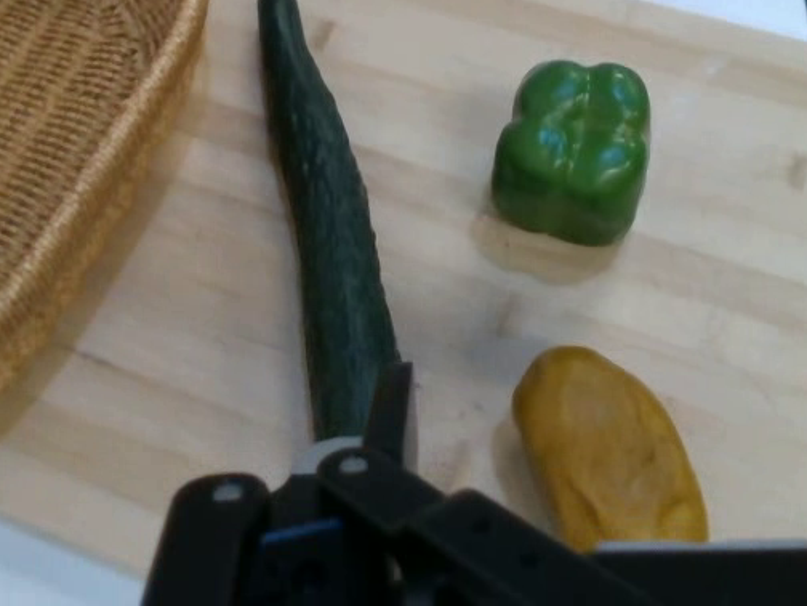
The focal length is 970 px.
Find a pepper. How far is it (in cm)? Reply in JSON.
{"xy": [574, 149], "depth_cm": 37.9}
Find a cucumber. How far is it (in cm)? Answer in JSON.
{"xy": [327, 222], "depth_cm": 41.0}
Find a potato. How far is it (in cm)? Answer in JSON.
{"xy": [607, 449], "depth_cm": 34.4}
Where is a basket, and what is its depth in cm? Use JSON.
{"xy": [31, 108], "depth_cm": 47.9}
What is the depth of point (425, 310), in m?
0.426
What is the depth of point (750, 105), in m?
0.479
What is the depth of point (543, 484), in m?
0.355
